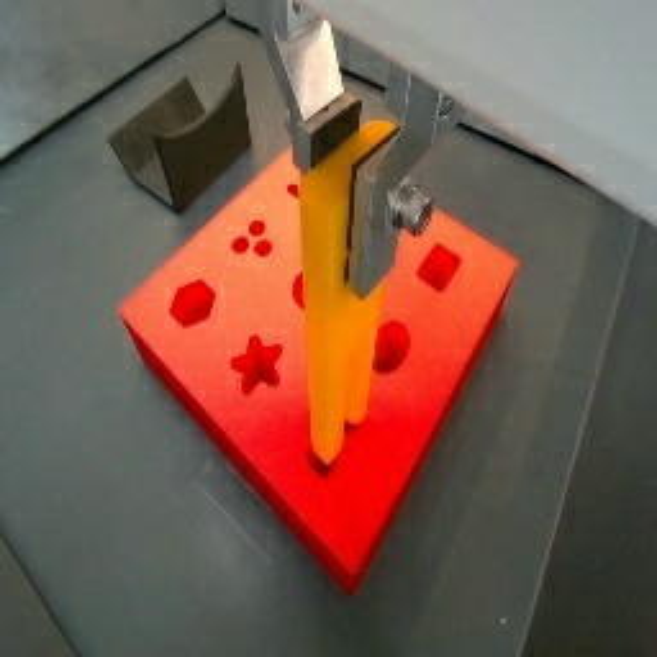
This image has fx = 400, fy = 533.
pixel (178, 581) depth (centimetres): 26.8
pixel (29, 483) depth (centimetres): 30.1
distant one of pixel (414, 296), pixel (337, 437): pixel (414, 296)
